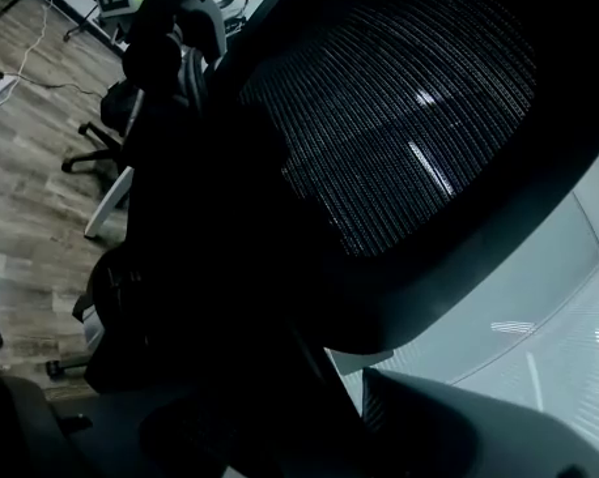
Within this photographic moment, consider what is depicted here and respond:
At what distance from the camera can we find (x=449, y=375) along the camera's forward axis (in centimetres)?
55.8

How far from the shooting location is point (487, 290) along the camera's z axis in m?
0.629

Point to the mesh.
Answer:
[407,109]

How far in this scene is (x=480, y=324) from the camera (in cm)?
59.2

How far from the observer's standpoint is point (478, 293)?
0.641 metres

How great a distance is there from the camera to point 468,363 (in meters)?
0.549
